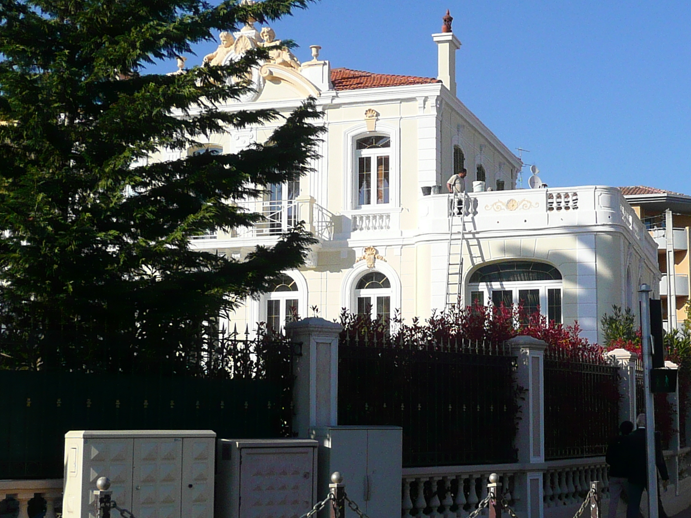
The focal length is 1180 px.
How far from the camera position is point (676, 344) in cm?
3640

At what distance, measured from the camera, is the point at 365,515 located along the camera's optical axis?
1275 cm

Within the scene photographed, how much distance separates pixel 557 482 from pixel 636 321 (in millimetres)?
13941

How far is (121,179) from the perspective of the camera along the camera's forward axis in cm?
1338

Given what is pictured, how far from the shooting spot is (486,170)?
37358 mm

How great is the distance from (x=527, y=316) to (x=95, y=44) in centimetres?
965

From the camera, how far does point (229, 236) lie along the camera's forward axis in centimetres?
3119

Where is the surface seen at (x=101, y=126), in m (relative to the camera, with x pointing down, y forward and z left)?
(-1.46, 13.34, 2.65)

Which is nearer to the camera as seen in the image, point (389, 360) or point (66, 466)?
point (66, 466)

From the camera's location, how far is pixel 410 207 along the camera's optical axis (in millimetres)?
31687

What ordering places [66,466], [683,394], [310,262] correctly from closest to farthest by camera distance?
[66,466] → [683,394] → [310,262]

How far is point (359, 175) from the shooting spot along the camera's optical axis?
32562 mm

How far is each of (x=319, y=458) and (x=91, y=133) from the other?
174 inches

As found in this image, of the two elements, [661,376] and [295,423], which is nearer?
[295,423]

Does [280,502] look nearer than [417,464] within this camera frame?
Yes

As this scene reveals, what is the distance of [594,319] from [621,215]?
282 cm

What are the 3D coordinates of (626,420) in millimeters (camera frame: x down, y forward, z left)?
(2651, 18966, -4584)

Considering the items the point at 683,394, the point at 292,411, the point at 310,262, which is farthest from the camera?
the point at 310,262

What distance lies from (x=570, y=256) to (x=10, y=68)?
18.8 metres

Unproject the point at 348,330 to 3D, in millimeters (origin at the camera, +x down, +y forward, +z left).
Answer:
(884, 14590, -45)

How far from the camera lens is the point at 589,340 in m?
29.1

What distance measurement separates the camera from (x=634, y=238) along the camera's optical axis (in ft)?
106

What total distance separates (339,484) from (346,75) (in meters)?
25.8
